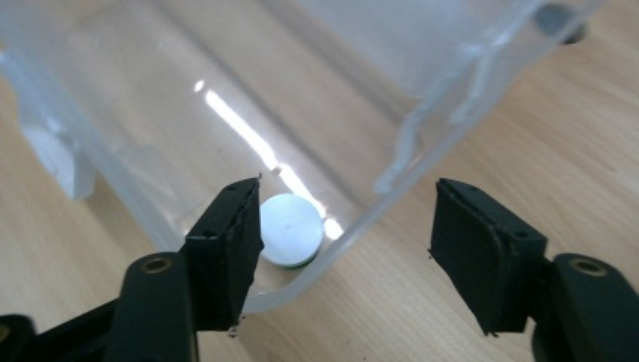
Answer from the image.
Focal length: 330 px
(1) So how far away from us is pixel (x=237, y=89) in this picture, in centimetres? Number only.
Solution: 27.6
(2) distance camera pixel (x=472, y=331)
Report lengths in centimetres. Number only.
Solution: 21.8
(3) Tell me if pixel (x=415, y=98) is beyond 10 cm from the camera.
Solution: Yes
(4) Depth-wise, which is further back, pixel (x=94, y=21) or pixel (x=50, y=319)?
Solution: pixel (x=94, y=21)
